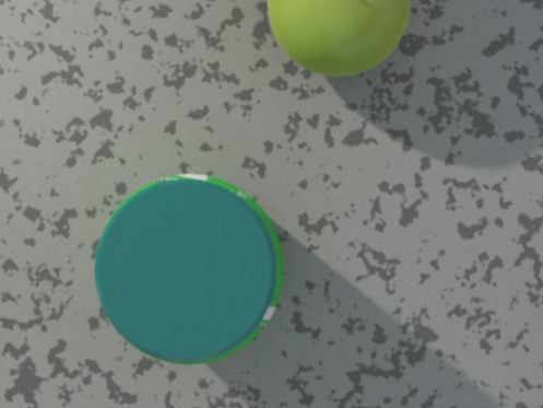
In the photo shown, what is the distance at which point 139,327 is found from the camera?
40.6 centimetres

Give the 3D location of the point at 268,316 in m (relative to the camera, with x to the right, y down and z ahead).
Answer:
(-0.001, 0.049, 0.425)

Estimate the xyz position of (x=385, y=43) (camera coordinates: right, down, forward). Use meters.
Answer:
(0.059, -0.083, 0.502)

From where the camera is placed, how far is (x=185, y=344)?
0.41 m

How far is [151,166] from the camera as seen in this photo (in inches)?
21.77

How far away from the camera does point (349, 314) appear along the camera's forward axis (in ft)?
1.80

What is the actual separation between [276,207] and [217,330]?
0.16 meters

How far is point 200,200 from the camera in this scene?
16.07 inches

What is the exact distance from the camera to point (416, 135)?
55.3cm

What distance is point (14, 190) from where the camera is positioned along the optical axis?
55.2 centimetres

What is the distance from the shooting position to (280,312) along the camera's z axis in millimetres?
550
